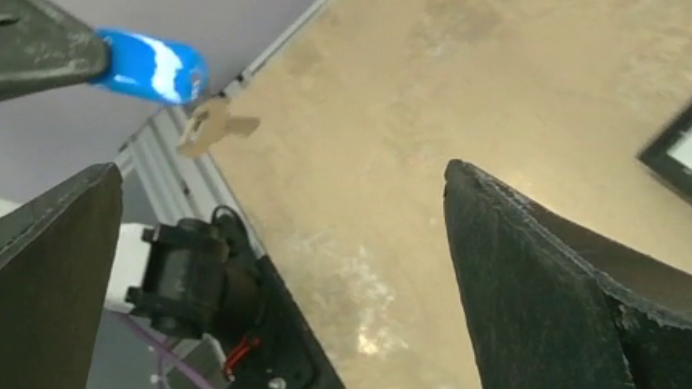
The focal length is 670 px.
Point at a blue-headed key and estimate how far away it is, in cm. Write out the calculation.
Location: (155, 71)
Edge pixels: (110, 59), (207, 80)
Size in the image = sqrt((207 - 110)**2 + (80 - 59)**2) = 99 px
Real size ~ 3.5 cm
Depth = focal length * real size / size in the image = 670 * 3.5 / 99 = 23.7 cm
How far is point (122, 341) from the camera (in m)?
0.70
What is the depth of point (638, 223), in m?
0.48
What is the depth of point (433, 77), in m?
0.64
